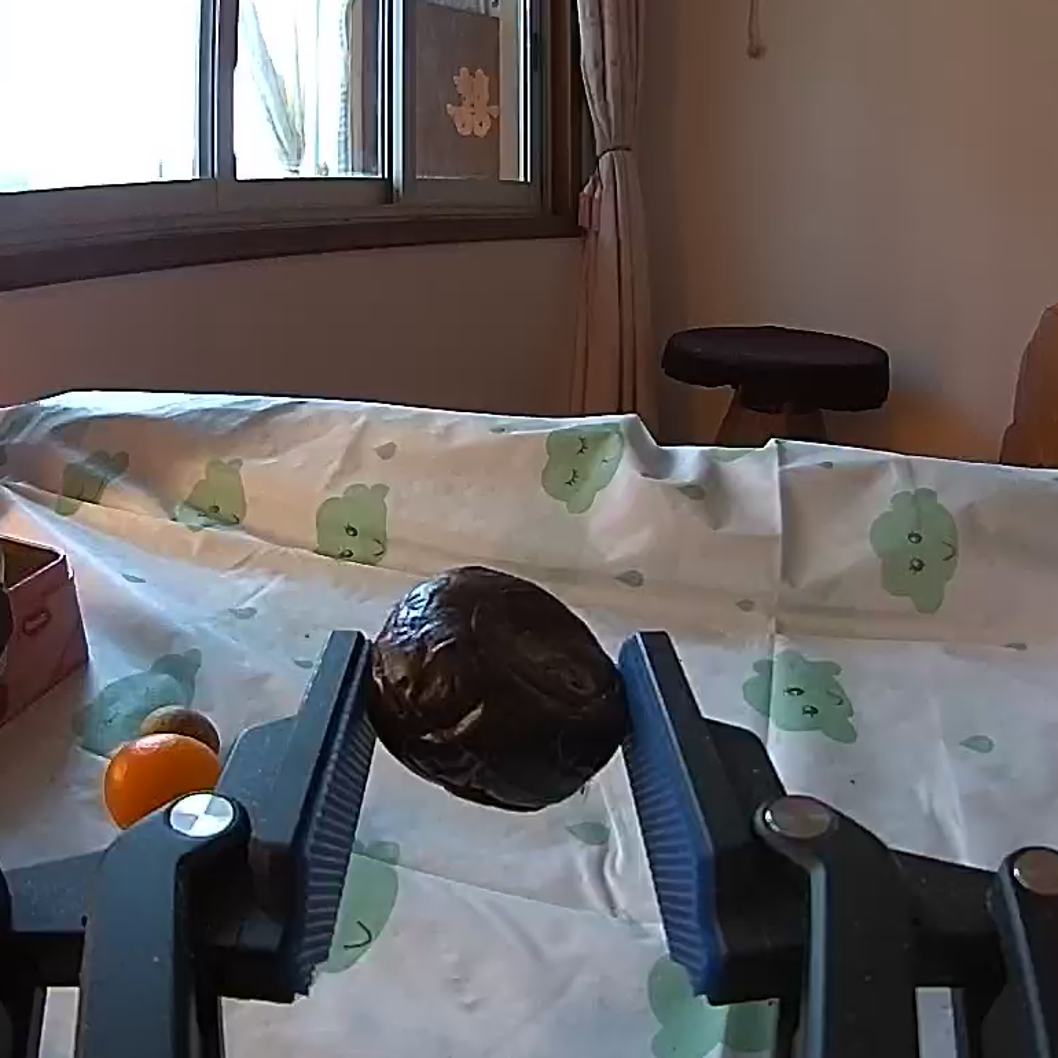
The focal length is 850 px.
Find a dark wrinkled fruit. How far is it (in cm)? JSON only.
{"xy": [492, 694], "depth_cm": 10.1}
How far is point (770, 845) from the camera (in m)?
0.072
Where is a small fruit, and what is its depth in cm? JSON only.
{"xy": [155, 770], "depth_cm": 22.3}
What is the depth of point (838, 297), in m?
2.318
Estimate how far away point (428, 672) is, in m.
0.105
